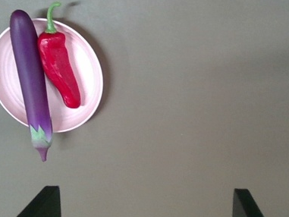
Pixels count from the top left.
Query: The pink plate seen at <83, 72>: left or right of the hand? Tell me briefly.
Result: The pink plate seen at <83, 72>? left.
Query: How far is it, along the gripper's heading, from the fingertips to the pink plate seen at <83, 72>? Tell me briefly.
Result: 13.9 inches in the pointing direction.
